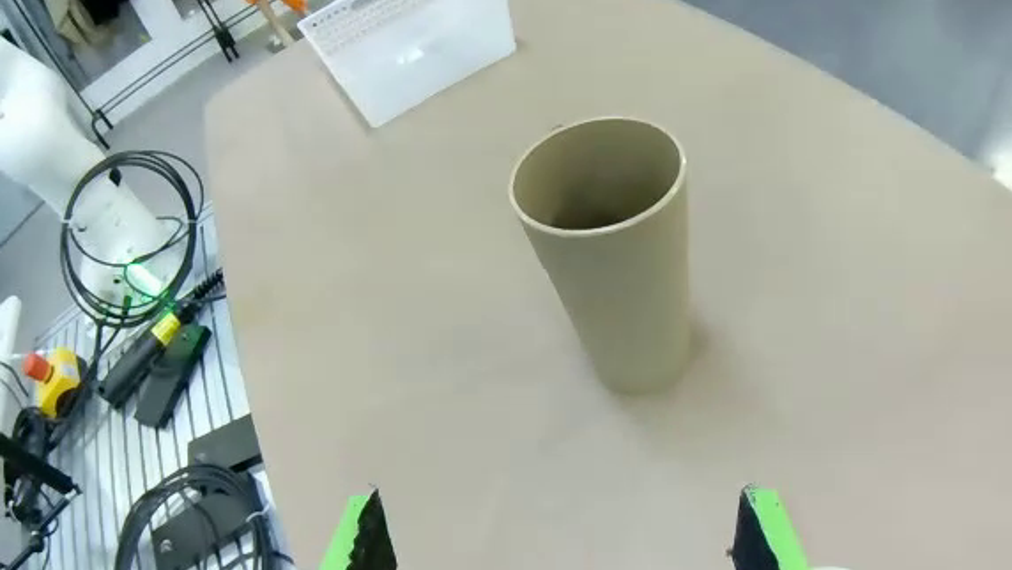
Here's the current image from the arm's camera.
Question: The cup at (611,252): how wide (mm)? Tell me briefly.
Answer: The cup at (611,252) measures 76 mm across.

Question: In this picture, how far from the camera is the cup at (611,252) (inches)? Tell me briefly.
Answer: The camera is separated from the cup at (611,252) by 11.7 in.

